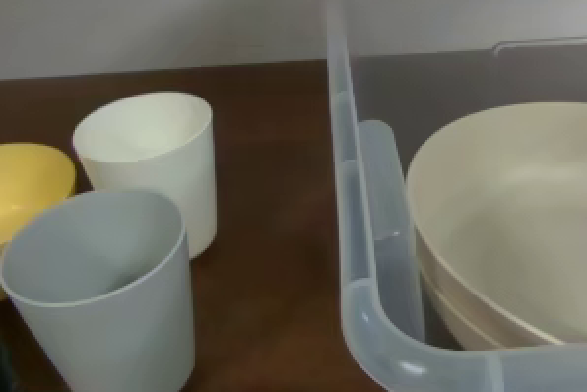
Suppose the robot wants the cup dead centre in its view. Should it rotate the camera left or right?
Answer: left
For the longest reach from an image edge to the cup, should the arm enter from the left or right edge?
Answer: right
